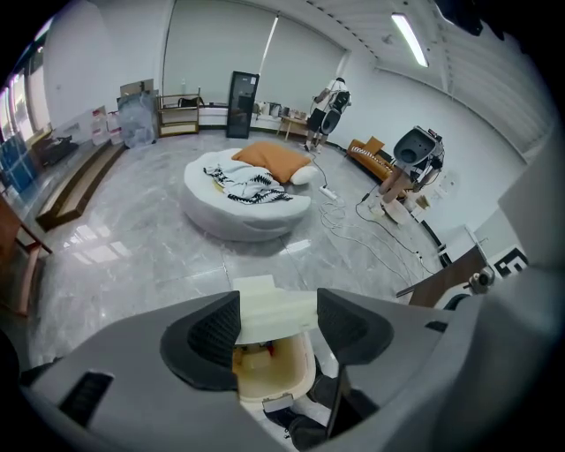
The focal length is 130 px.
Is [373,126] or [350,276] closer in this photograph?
[350,276]

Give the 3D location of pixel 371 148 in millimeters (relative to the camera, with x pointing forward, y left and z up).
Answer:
(2685, -2317, 1928)

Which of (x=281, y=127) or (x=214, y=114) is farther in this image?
(x=281, y=127)

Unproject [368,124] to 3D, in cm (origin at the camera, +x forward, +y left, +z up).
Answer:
(263.1, -236.8, 266.2)

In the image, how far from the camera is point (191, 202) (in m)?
0.67

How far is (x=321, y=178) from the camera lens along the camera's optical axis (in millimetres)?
1729

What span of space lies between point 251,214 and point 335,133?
4364 millimetres

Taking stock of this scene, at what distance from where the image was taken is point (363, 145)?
2781 mm

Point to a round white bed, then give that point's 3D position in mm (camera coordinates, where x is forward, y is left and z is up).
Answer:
(238, 221), at (640, 199, 20)

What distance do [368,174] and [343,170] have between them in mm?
1118

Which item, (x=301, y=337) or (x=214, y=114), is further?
(x=214, y=114)

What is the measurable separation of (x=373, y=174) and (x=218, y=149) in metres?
3.46

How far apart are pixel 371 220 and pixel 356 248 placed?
24.89 inches

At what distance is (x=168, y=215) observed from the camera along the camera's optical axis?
76.9cm

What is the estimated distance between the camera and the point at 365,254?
103.7 cm

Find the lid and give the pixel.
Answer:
(275, 312)

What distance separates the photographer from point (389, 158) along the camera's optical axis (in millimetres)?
2443

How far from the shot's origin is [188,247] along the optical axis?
69.0 centimetres

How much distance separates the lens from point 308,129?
2241mm
